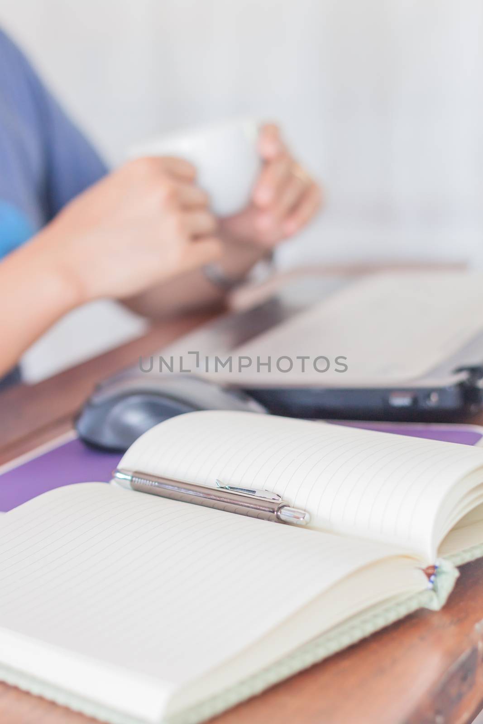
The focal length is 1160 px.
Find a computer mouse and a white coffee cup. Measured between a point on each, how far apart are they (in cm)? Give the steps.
Computer mouse: pixel (149, 405), depth ≈ 74.7 cm
White coffee cup: pixel (214, 160), depth ≈ 91.6 cm
Offset in the image plane ≈ 19.1 cm
Depth offset = 91.6 − 74.7 = 16.9 cm
Total distance = √(offset in the image plane² + depth offset²) = √(19.1² + 16.9²) = 25.5 cm
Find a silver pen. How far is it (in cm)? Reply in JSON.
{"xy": [217, 497], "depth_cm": 63.6}
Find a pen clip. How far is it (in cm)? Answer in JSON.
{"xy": [249, 492], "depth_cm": 63.1}
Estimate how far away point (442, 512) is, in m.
0.585
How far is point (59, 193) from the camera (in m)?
1.272
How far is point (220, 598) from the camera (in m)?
0.554
